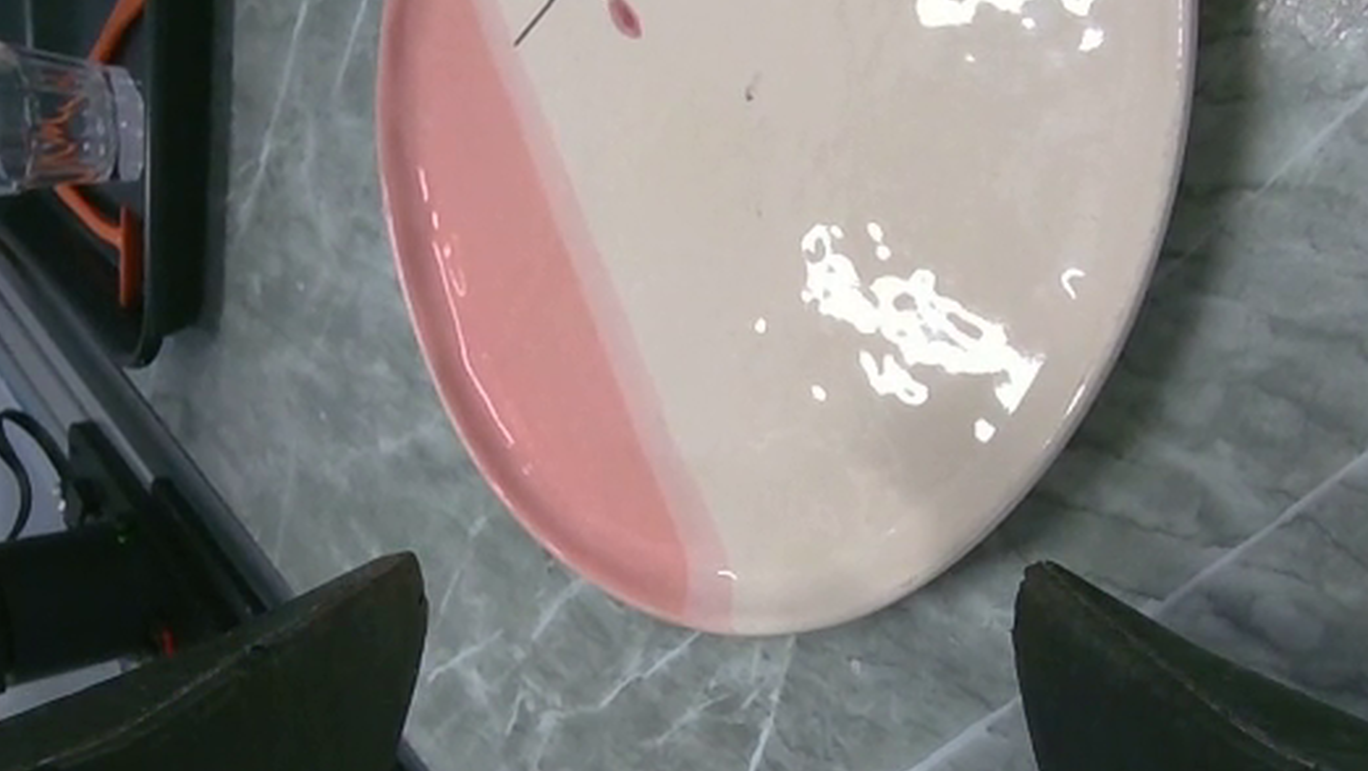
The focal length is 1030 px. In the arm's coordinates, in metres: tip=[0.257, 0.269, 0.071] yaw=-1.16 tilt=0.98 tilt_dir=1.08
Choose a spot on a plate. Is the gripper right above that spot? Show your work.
Plate: at (784, 132)
Where the gripper would land: (910, 522)
Error right in the image ≈ -0.030 m
Error up in the image ≈ 0.070 m
Image right, in the arm's axes = (cos(yaw), sin(yaw)) = (cos(-1.16), sin(-1.16)) = (0.399, -0.917)
Image up, in the arm's axes = (-sin(yaw), cos(yaw)) = (0.917, 0.399)
Move = error right × image right + error up × image up = -0.030 × (0.399, -0.917) + 0.070 × (0.917, 0.399) = (0.052, 0.055) m
Target = tip + move = (0.257, 0.269) + (0.052, 0.055) = (0.309, 0.324) m
Distance to move = √(0.052² + 0.055²) = 0.076 m
Lined up (within 0.02 m)? 0.076 ≥ 0.02, so no
